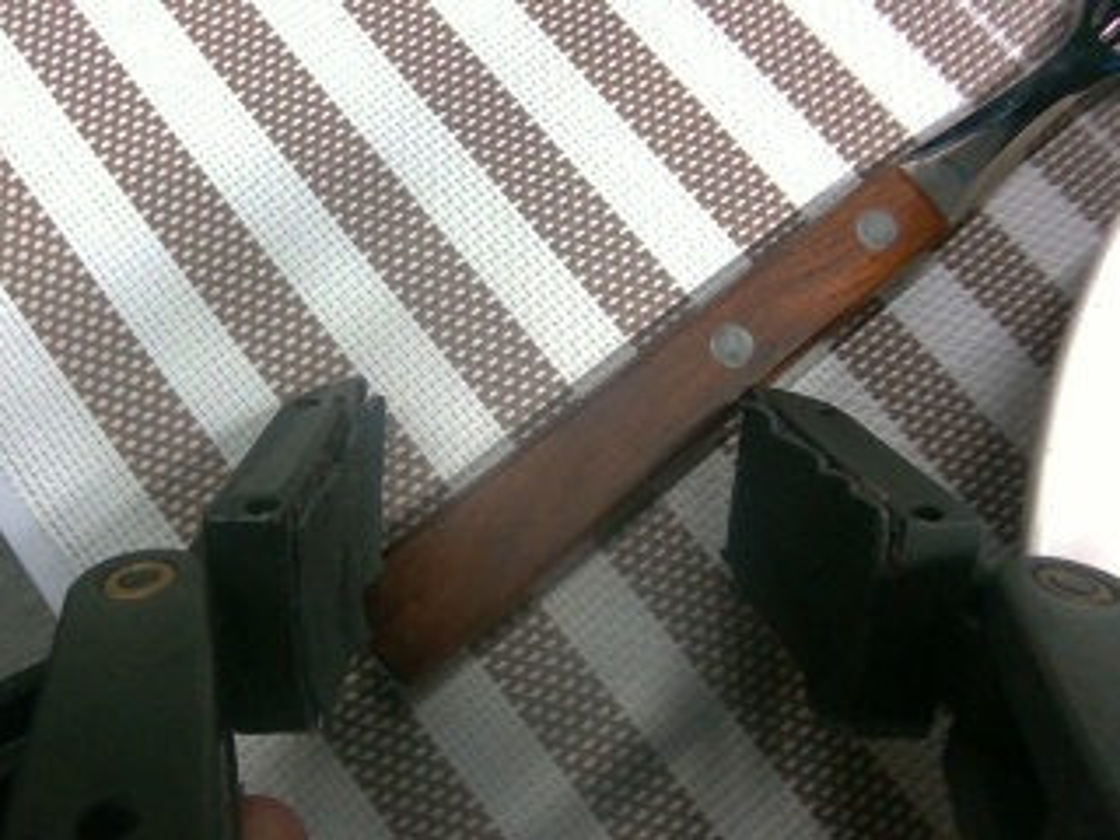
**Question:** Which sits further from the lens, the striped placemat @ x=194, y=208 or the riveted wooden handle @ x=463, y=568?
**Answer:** the striped placemat

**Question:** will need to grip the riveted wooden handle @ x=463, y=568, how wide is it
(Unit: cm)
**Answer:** 1.2 cm

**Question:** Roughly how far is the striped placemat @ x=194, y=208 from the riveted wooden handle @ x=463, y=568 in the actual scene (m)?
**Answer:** 0.070 m

